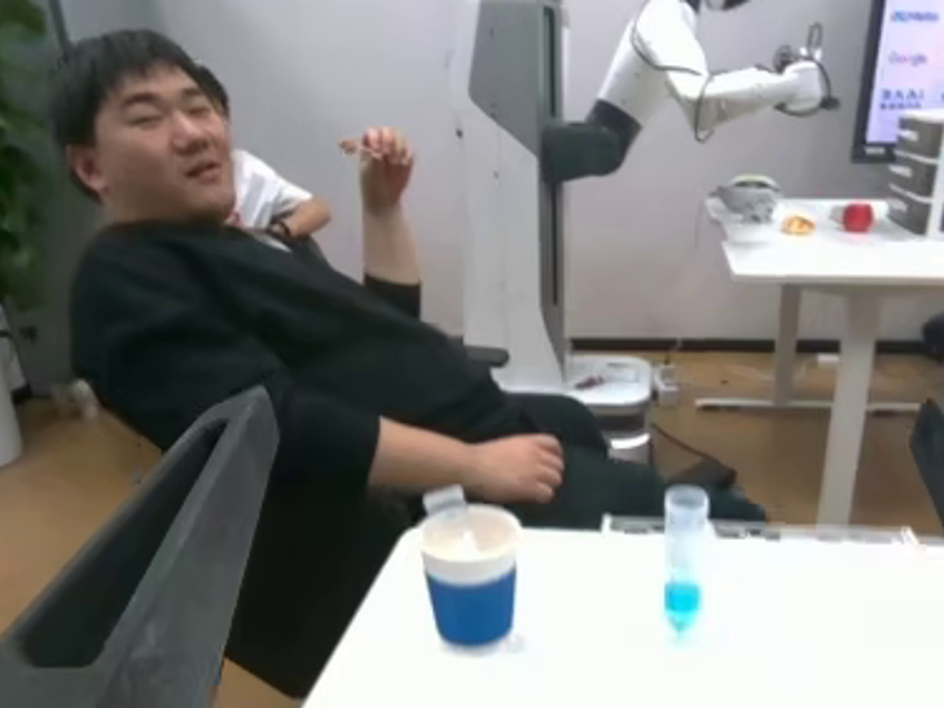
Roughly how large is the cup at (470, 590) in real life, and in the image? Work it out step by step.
Real size ≈ 10.5 cm
Edges: (470, 505), (470, 646)
Size in the image = 646 - 505 = 141 px
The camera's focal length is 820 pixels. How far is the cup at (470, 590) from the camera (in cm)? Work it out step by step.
Depth = focal length × real size / size in the image = 820 × 10.5 / 141 = 61.1 cm
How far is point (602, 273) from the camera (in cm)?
354.2
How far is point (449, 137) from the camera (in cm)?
333.0
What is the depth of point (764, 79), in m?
1.62
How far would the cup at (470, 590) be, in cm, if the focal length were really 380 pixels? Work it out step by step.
Depth = focal length × real size / size in the image = 380 × 10.5 / 141 = 28.3 cm
